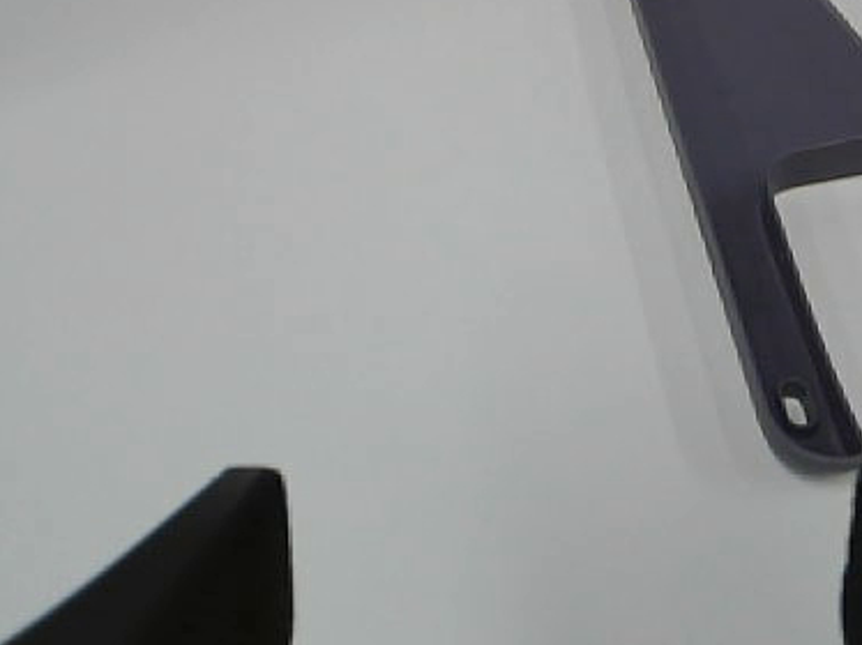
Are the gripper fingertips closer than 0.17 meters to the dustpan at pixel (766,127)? No.
